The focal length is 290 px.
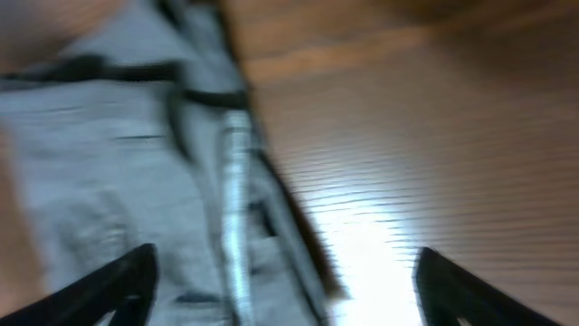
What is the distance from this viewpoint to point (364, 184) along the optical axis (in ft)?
0.652

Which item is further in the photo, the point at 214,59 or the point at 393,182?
the point at 214,59

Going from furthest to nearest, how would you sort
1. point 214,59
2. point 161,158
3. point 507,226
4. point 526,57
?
point 161,158
point 214,59
point 507,226
point 526,57

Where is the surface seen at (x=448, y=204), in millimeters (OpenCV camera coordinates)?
(101, 27, 183)

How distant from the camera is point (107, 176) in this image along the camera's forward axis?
27.6cm

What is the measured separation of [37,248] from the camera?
36.8 cm

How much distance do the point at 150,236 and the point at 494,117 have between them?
28.1 cm

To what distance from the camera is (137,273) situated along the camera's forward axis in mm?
83

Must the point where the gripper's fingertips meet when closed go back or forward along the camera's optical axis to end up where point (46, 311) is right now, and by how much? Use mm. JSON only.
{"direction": "back", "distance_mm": 39}

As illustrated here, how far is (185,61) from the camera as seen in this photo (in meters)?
0.221

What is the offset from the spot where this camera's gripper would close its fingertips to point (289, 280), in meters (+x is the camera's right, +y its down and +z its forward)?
(0.003, 0.056, 0.129)

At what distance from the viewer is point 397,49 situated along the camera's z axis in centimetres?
17.2

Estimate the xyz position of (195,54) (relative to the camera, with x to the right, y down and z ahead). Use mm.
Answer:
(-67, -79, 217)

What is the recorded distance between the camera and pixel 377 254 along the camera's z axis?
0.207 metres

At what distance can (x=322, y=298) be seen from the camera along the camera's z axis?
23.1cm

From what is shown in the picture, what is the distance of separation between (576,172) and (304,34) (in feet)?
0.563

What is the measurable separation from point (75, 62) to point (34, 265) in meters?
0.291

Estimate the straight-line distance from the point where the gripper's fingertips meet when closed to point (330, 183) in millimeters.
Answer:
118

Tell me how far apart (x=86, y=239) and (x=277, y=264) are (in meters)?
0.208

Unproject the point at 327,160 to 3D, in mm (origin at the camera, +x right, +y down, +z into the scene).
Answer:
(28, -1, 204)

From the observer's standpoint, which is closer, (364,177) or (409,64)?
(409,64)

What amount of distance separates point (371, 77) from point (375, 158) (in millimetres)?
52

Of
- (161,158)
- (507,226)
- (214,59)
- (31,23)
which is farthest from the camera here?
(31,23)

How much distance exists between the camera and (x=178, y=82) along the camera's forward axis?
229mm

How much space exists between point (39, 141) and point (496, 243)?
1.311 ft

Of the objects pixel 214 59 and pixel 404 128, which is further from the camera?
pixel 214 59

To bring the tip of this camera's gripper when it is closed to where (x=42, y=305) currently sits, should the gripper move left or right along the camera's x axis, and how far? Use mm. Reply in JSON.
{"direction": "left", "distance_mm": 48}
